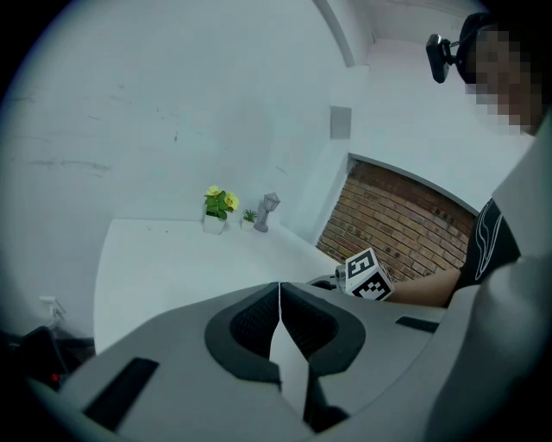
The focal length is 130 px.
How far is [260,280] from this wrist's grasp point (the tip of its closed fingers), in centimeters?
23.4

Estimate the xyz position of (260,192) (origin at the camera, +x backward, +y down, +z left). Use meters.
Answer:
(-0.589, -0.129, 0.078)

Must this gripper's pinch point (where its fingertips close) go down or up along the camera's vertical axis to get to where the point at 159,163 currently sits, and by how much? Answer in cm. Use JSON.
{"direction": "up", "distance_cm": 20.8}

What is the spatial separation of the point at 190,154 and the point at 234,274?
1.185 ft

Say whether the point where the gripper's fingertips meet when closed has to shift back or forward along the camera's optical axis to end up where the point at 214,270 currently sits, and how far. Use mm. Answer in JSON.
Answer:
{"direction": "forward", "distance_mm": 168}

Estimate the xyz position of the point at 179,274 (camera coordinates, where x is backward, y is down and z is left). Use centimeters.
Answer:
(-22.0, 11.3, 19.9)

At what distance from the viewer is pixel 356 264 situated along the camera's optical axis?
8.16 inches

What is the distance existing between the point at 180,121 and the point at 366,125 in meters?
1.071

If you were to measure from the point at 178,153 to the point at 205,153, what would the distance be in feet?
0.276

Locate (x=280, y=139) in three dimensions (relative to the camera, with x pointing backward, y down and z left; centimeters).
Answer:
(-52.8, -36.1, -1.7)

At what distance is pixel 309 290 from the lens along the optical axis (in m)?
0.084

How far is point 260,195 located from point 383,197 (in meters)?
0.851

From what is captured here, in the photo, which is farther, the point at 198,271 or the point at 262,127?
the point at 262,127

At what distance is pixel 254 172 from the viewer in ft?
1.695

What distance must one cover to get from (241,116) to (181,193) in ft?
1.061

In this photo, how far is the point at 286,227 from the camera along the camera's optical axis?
0.902m

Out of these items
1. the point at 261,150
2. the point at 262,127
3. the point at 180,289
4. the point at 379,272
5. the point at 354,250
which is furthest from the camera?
the point at 354,250

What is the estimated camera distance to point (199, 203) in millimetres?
413

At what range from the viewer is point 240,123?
37.7 centimetres

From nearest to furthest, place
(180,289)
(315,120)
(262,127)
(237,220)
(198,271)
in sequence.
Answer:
(180,289) → (198,271) → (262,127) → (237,220) → (315,120)

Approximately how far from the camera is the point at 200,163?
35.6cm

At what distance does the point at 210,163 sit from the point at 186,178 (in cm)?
8.8

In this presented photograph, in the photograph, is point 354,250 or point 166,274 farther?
point 354,250

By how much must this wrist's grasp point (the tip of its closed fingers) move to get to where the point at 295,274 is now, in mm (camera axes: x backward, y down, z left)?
(-288, 120, -51)

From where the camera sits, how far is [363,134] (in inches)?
27.97

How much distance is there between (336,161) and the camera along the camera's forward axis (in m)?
0.791

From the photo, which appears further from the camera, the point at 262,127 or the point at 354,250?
the point at 354,250
